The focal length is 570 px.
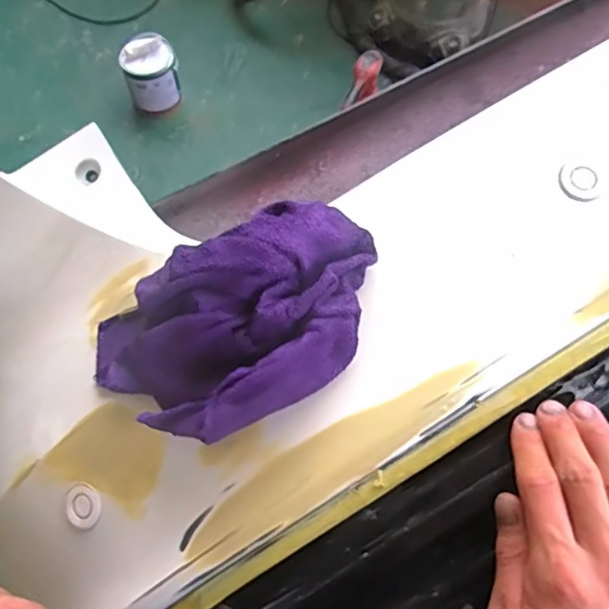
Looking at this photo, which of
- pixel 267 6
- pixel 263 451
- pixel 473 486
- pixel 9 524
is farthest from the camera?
pixel 267 6

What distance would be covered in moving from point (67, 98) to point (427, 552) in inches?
73.84

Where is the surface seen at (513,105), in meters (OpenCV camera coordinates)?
(0.185, -0.177, 0.503)

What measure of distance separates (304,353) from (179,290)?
0.09m

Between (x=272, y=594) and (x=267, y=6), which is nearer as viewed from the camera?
(x=272, y=594)

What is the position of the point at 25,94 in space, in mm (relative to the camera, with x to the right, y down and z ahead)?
(-900, -677, 1833)

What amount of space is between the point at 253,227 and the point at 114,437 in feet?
0.60

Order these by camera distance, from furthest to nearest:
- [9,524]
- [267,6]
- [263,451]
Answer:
1. [267,6]
2. [9,524]
3. [263,451]

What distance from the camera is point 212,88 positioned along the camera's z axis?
6.005 feet

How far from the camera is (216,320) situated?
356 mm

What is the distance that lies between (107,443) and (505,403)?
0.27 metres

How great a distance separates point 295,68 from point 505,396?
5.778 ft

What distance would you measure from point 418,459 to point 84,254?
35.0cm

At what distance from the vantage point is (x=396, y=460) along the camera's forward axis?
338 millimetres

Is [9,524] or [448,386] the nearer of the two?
[448,386]

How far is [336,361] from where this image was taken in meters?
0.36

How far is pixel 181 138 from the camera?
1765mm

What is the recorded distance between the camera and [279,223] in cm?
34.8

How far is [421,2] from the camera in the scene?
5.739 feet

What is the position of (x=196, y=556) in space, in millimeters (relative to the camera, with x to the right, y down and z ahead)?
(-68, 159, 359)

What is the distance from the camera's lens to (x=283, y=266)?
350 mm

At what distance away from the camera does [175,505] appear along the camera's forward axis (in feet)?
1.24
